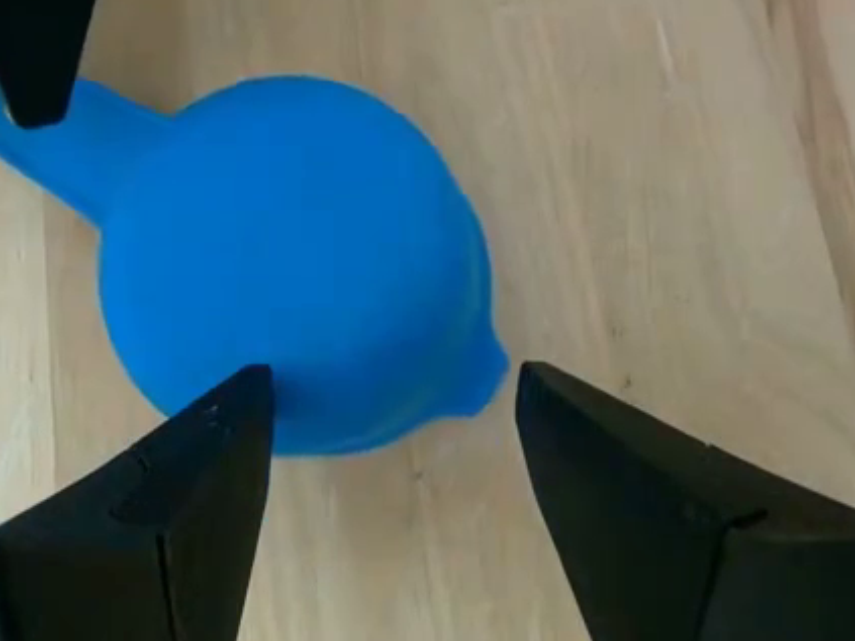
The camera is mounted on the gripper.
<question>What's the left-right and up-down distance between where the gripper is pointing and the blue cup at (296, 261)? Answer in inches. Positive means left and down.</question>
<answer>[0.7, -0.9]</answer>
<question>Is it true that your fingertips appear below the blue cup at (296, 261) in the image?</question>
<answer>yes</answer>
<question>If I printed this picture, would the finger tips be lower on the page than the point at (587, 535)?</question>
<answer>no</answer>
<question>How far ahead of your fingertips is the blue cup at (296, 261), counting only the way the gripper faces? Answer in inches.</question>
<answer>0.4</answer>
